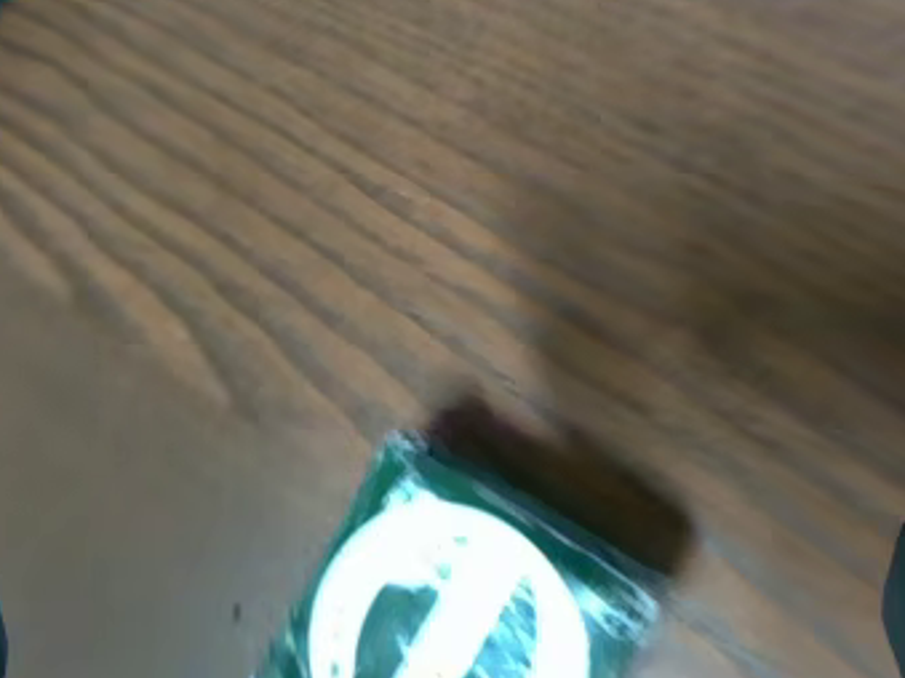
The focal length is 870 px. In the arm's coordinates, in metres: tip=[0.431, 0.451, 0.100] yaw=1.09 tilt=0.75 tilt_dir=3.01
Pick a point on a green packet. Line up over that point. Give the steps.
Green packet: pixel (463, 636)
Spot straight below the gripper: (543, 593)
Error right in the picture ≈ -0.015 m
Error up in the picture ≈ -0.008 m
Picture right, in the arm's axes = (cos(yaw), sin(yaw)) = (cos(1.09), sin(1.09)) = (0.462, 0.887)
Picture up, in the arm's axes = (-sin(yaw), cos(yaw)) = (-0.887, 0.462)
Move = error right * picture right + error up * picture up = -0.015 * (0.462, 0.887) + (-0.008) * (-0.887, 0.462) = (0.000, -0.017) m
New position = tip + move = (0.431, 0.451) + (0.000, -0.017) = (0.431, 0.434) m
Distance to move = sqrt(0.000^2 + (-0.017)^2) = 0.017 m
Lined up to begin with (within 0.02 m)? 0.017 < 0.02, so yes
